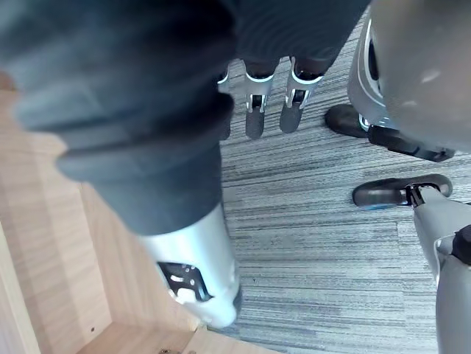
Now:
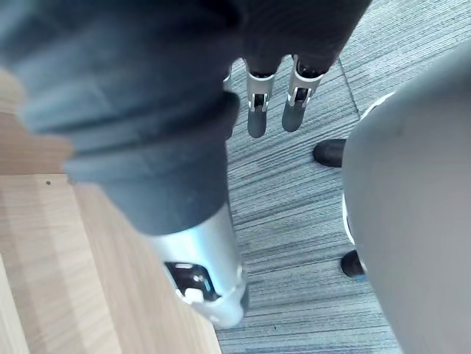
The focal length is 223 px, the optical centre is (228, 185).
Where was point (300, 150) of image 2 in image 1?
[312, 111]
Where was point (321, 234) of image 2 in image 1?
[314, 200]
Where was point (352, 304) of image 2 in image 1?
[330, 268]
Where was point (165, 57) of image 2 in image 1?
on the gripper
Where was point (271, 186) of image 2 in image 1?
[274, 146]
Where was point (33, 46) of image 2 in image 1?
on the gripper
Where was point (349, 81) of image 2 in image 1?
hidden
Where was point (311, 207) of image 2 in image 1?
[310, 173]
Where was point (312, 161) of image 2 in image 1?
[322, 125]
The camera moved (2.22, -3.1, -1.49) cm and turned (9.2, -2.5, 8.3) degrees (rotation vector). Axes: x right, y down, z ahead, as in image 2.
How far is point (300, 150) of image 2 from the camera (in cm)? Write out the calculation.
Same point in image 1: (312, 111)
Lens distortion: small
With the camera's turn undone = (312, 111) rotated by (-9.2, 2.5, -8.3) degrees = (311, 137)
Parallax in y = 137 − 150 = -13 px
Pixels from centre = 137 − 185 = -48 px
Depth = (focal length × move down − pixels from centre × move ahead) ÷ parallax = (223 × (-3.1) − (-48) × (-1.49)) ÷ (-13) = (-691.3 − 71.52) ÷ (-13) = -762.82 ÷ (-13) = 58.7 cm
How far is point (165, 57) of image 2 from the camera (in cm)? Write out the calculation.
Same point in image 1: it moves with the camera, so can't triangulate
Depth ≈ 3.7 cm
